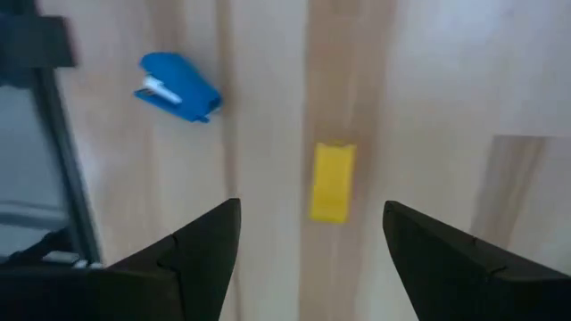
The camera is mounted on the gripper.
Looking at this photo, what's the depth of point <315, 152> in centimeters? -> 14.7 centimetres
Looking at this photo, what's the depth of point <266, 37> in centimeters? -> 13.4 centimetres
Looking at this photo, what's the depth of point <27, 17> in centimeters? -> 14.9 centimetres
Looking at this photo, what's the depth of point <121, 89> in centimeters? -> 15.5 centimetres
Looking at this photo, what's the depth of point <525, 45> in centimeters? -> 11.5 centimetres
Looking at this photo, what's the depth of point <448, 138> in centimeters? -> 13.2 centimetres
